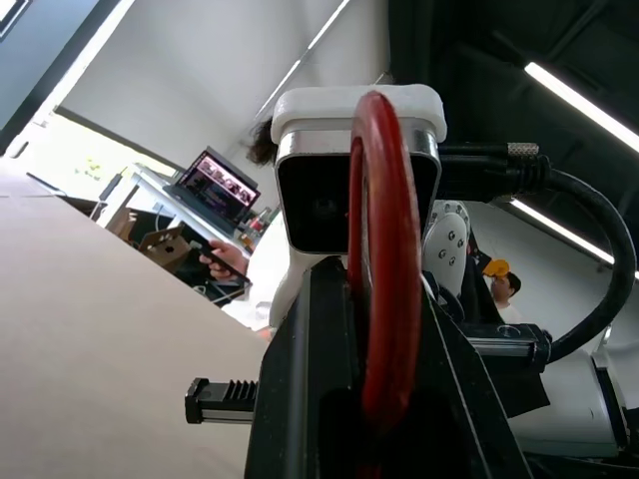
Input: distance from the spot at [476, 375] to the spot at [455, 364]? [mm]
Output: 4 millimeters.
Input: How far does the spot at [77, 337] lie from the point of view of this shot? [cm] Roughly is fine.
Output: 31 centimeters.
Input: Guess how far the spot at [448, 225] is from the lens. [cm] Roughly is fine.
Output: 23 centimeters.
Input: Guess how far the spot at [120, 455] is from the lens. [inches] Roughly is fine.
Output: 9 inches.
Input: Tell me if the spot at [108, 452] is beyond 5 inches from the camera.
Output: Yes.
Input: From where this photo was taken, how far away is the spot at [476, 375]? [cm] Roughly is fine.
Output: 7 centimeters.
